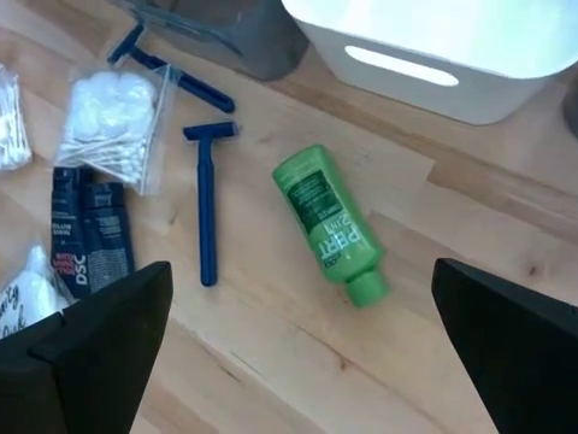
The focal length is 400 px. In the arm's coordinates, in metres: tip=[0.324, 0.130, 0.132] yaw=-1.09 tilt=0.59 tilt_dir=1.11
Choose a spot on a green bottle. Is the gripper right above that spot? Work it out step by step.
Green bottle: at (342, 240)
Going straight down, the gripper lands at: (373, 268)
Offset right in the image ≈ -0.017 m
Offset up in the image ≈ 0.015 m
Image right, in the arm's axes = (cos(yaw), sin(yaw)) = (cos(-1.09), sin(-1.09)) = (0.462, -0.887)
Image up, in the arm's axes = (-sin(yaw), cos(yaw)) = (0.887, 0.462)
Move = offset right · image right + offset up · image up = -0.017 · (0.462, -0.887) + 0.015 · (0.887, 0.462) = (0.005, 0.022) m
New position = tip + move = (0.324, 0.130) + (0.005, 0.022) = (0.329, 0.152) m
Distance to move = √(0.005² + 0.022²) = 0.023 m
Lined up (within 0.02 m)? 0.023 ≥ 0.02, so no
